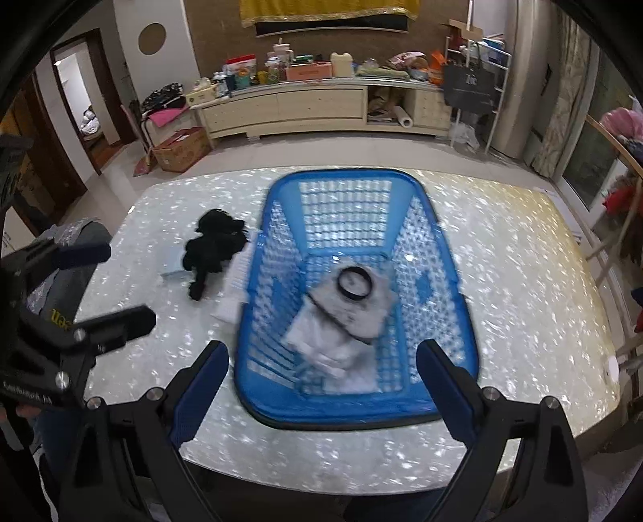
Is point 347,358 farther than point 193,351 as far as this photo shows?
No

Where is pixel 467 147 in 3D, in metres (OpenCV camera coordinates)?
(1.042, -0.917, 1.395)

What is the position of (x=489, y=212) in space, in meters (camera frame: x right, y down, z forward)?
(0.346, -0.129, 0.422)

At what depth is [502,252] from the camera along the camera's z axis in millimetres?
366

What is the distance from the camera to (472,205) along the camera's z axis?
0.43 m

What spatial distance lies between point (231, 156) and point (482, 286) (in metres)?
1.59

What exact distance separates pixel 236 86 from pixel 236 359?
5.539 feet

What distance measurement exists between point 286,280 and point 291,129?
1511 mm

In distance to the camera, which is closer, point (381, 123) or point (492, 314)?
point (492, 314)

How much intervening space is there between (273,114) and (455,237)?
4.832ft

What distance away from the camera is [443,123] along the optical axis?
1.31 metres

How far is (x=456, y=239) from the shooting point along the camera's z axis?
385mm

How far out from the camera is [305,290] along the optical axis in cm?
34.7

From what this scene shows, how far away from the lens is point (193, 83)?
4.216 feet

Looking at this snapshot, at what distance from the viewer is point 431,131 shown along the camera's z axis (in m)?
1.38

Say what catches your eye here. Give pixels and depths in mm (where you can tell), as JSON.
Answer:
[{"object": "cardboard box", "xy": [181, 149], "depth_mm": 1272}, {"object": "blue basket", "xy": [450, 289], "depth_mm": 192}, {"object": "black ring", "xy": [354, 283]}, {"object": "long cream sideboard", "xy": [318, 107], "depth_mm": 1303}, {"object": "bench", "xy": [523, 281], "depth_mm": 329}, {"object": "grey cloth", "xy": [362, 311], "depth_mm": 266}]

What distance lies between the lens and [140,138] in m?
1.40

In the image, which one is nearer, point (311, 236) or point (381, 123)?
point (311, 236)
